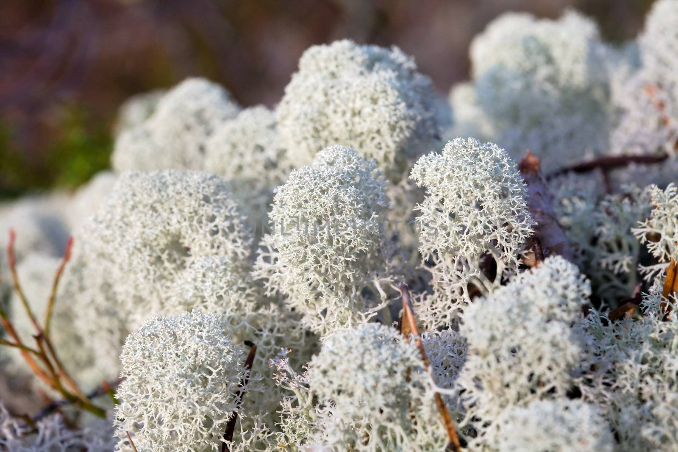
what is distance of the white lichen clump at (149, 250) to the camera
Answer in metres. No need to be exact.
Around 0.26 metres.
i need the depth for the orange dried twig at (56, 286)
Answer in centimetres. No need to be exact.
Around 29 centimetres.
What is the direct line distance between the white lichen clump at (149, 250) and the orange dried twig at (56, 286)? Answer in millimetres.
Around 49 millimetres.
